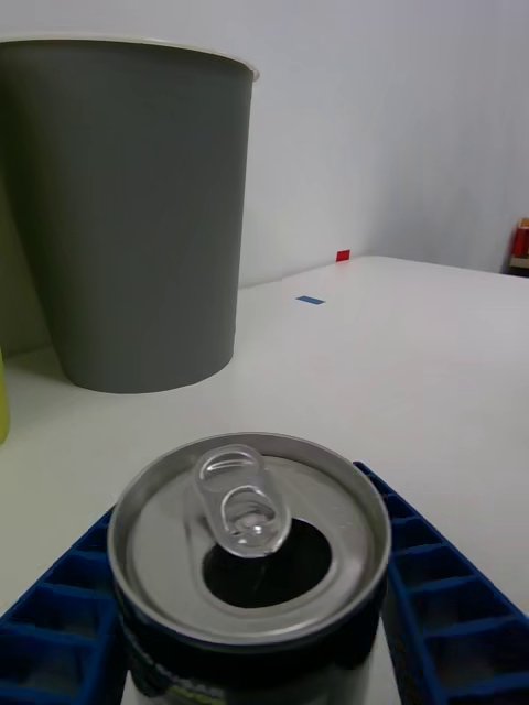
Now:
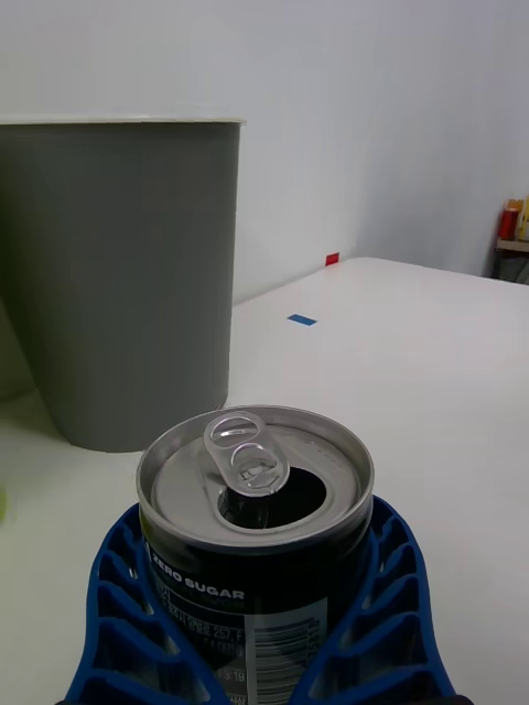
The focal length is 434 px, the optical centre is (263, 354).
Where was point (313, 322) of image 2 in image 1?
[323, 302]
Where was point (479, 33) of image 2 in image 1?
[491, 50]
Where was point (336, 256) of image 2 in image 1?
[347, 253]
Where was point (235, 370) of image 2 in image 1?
[242, 337]
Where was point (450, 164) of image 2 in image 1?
[462, 175]
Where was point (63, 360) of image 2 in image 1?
[73, 293]
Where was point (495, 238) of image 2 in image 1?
[509, 255]
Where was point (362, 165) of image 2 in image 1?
[373, 165]
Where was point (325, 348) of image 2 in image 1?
[332, 322]
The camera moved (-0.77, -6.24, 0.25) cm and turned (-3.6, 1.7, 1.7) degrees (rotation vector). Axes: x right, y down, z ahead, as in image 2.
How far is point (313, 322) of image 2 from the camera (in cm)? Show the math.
In image 1: (323, 302)
Lens distortion: small
Without the rotation = (323, 302) rotated by (3.6, -1.7, -1.7) degrees = (308, 273)
Disparity in y = 273 - 322 = -49 px
Pixels from centre = 273 - 354 = -81 px
Depth = (focal length * move down - pixels from centre * move ahead) / disparity = (434 * (-6.24) - (-81) * 0.25) / (-49) = (-2708.16 - (-20.25)) / (-49) = -2687.91 / (-49) = 54.9 cm
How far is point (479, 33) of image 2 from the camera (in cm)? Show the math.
In image 1: (491, 50)
Lens distortion: small
Without the rotation = (491, 50) rotated by (3.6, -1.7, -1.7) degrees = (476, 6)
Disparity in y = 6 - 33 = -27 px
Pixels from centre = 6 - 354 = -348 px
Depth = (focal length * move down - pixels from centre * move ahead) / disparity = (434 * (-6.24) - (-348) * 0.25) / (-27) = (-2708.16 - (-87)) / (-27) = -2621.16 / (-27) = 97.1 cm
